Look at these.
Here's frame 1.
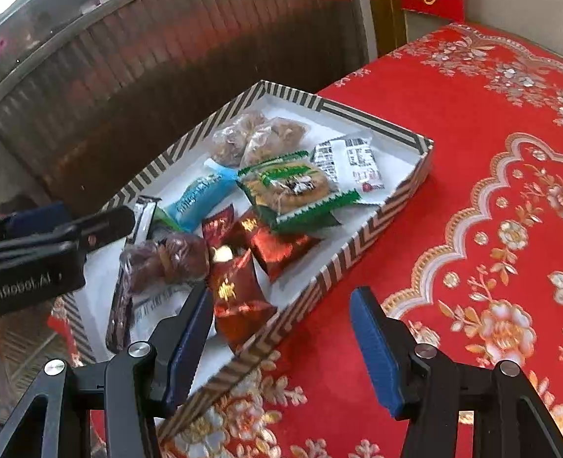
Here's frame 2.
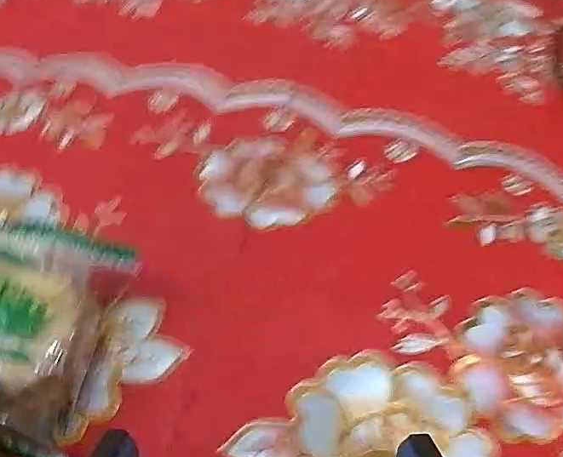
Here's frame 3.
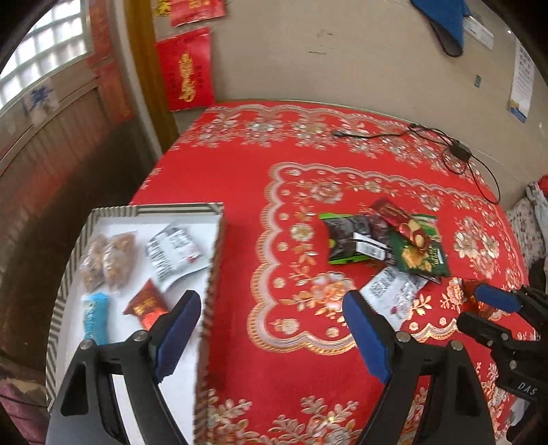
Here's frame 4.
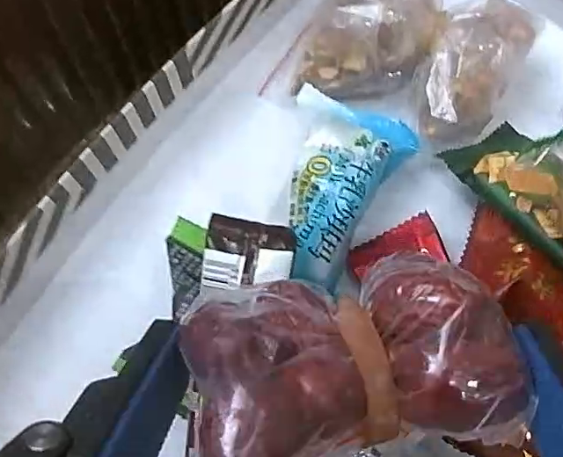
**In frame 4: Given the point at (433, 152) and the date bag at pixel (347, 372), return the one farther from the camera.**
The point at (433, 152)

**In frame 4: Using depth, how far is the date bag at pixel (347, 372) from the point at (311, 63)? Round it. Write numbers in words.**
Fourteen centimetres

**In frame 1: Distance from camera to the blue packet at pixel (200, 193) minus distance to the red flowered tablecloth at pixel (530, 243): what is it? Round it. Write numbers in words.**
Eight centimetres

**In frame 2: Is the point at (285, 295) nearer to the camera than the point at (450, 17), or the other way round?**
The point at (285, 295)

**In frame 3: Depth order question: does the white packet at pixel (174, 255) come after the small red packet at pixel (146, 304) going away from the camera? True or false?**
True

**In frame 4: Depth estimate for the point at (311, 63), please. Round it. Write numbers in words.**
Twenty centimetres

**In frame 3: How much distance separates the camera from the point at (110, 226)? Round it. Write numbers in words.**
Twenty-five centimetres

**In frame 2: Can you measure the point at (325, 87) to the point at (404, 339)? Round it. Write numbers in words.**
Twelve centimetres

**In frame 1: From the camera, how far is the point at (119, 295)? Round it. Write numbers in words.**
Twenty-three centimetres

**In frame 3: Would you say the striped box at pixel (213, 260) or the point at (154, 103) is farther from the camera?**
The point at (154, 103)

